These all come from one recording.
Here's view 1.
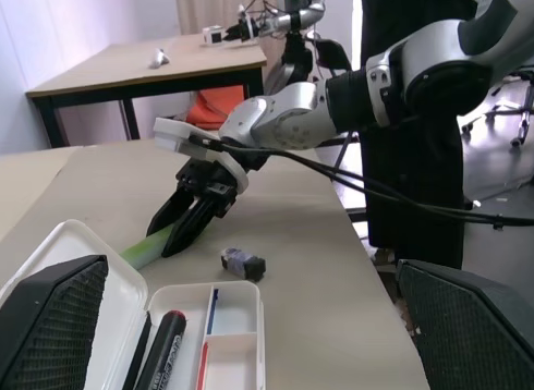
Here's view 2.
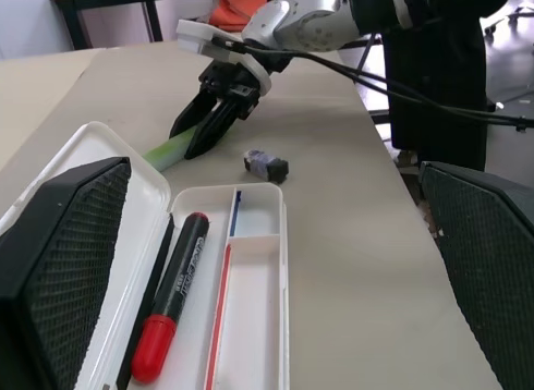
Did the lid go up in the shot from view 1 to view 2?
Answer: Yes.
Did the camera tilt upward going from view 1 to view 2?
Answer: No.
